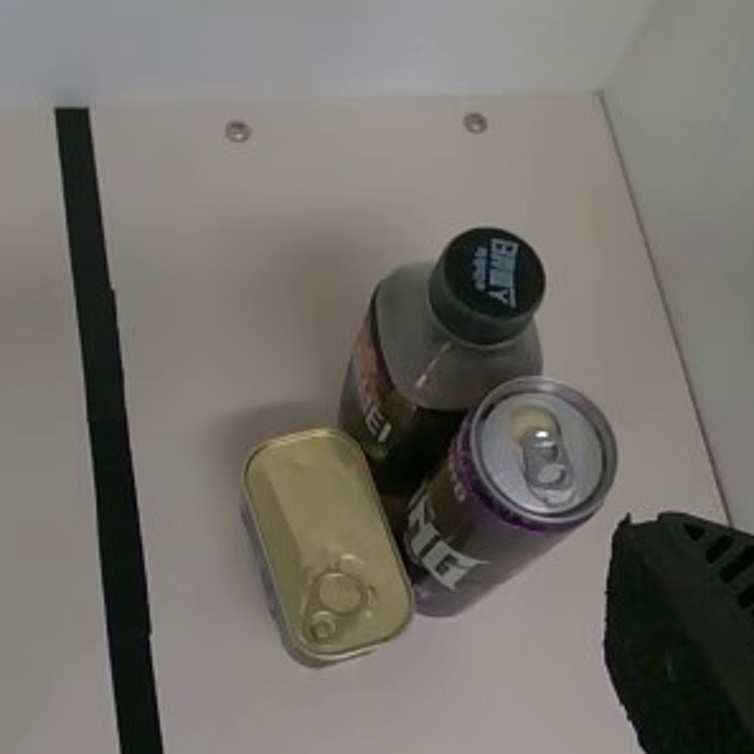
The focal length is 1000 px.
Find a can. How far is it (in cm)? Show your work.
Pixel: (524, 476)
Edge pixels: (450, 453), (547, 550)
Span in the image = √((547 − 450)² + (550 − 453)²) = 137 px
True span ≈ 4.9 cm
Distance from the camera = focal length × true span ÷ span in the image = 1000 × 4.9 ÷ 137 = 35.8 cm
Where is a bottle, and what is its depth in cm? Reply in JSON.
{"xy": [450, 331], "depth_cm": 36.5}
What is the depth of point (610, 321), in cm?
55.8
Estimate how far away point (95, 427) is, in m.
0.484
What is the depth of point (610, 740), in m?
0.476
